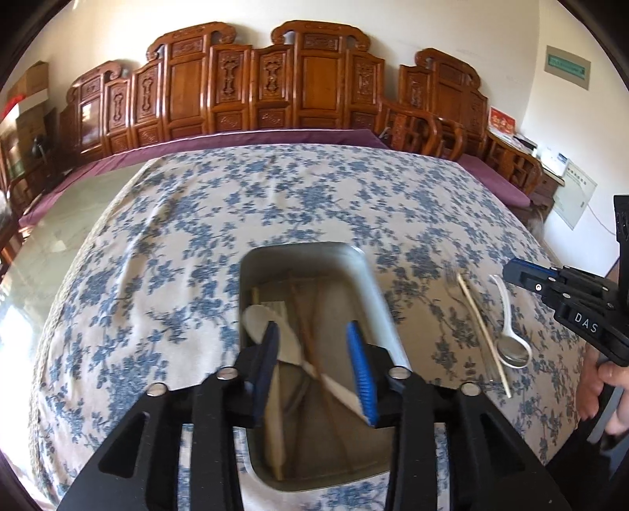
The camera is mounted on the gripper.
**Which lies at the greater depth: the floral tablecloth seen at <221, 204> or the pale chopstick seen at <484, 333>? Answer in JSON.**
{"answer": "floral tablecloth"}

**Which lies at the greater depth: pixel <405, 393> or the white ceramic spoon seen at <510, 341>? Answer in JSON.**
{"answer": "white ceramic spoon seen at <510, 341>"}

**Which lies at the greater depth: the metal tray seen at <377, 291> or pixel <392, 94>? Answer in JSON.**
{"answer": "pixel <392, 94>"}

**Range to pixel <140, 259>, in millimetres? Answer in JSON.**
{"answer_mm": 273}

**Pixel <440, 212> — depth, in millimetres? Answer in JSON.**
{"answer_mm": 415}

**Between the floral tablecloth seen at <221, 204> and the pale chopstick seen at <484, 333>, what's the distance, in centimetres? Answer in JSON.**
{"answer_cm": 43.2}

